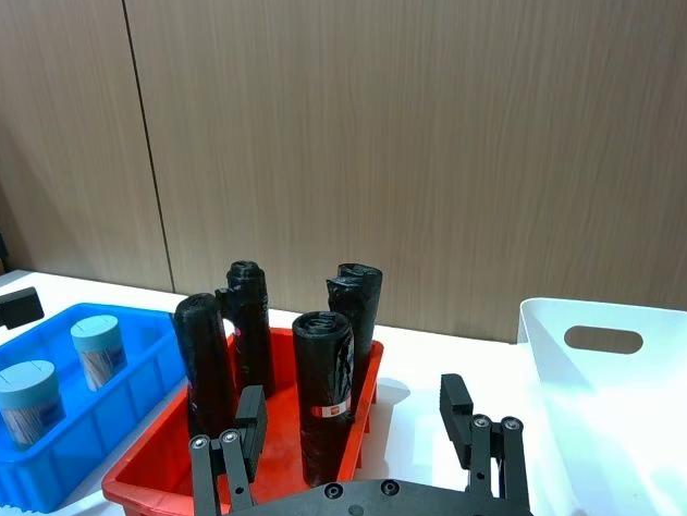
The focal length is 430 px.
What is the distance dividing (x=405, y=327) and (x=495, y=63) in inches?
14.49

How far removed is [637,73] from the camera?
442mm

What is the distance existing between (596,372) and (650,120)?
28.2 centimetres

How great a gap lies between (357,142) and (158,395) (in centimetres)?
39.2

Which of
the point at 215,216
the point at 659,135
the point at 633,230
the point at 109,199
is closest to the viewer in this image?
the point at 659,135

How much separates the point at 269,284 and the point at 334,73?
0.329 metres

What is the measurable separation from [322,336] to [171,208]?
482 millimetres

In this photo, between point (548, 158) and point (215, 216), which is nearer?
point (548, 158)

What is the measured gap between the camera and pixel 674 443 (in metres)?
0.419

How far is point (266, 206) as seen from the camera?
0.639m

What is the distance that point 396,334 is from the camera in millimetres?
626

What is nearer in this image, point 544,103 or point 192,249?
point 544,103

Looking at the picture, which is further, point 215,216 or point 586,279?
point 215,216

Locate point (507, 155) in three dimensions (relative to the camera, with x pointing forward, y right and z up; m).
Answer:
(0.511, 0.196, 0.123)

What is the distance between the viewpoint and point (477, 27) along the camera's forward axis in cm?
47.6

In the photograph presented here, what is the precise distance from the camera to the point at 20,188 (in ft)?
2.547

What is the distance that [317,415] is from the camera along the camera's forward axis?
1.113ft

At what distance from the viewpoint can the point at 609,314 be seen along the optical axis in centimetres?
46.1

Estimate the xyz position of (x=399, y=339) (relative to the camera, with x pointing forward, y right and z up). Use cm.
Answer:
(61.7, 8.0, -11.7)

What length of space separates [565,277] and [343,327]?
13.95 inches

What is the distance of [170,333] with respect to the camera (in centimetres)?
50.2

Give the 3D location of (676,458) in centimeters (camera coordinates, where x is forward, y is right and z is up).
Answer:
(40.4, 31.6, -19.1)

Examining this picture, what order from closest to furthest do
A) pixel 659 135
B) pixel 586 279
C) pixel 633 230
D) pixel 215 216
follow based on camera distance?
pixel 659 135 → pixel 633 230 → pixel 586 279 → pixel 215 216
